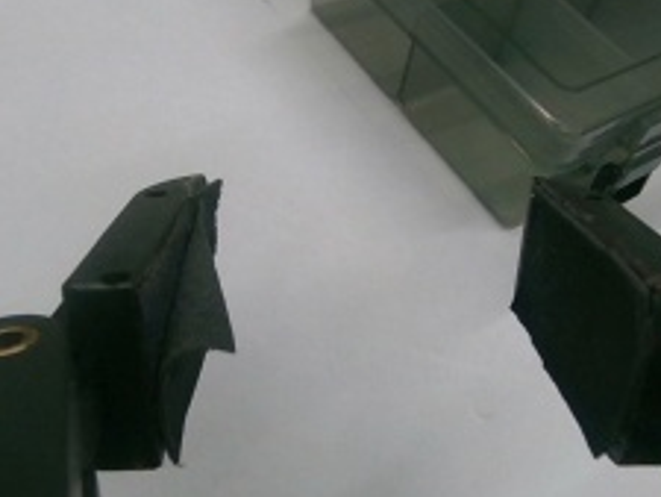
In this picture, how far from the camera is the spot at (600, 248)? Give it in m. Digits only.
0.088
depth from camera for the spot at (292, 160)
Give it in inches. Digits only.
8.4
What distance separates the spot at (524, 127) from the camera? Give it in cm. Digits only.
17.9
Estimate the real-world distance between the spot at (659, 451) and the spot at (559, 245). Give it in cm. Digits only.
3.3
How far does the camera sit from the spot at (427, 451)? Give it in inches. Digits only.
6.4
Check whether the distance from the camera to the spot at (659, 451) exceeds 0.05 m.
Yes
